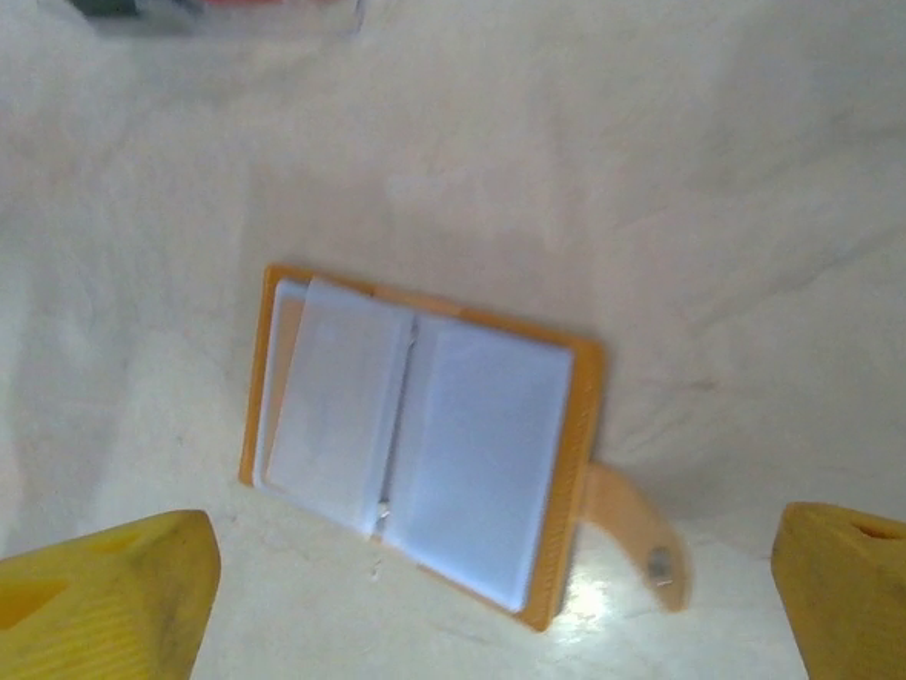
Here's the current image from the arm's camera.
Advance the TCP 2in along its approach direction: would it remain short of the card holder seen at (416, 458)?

yep

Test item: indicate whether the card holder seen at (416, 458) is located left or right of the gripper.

left

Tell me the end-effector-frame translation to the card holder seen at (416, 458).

left 1.1in, down 3.2in and forward 4.6in

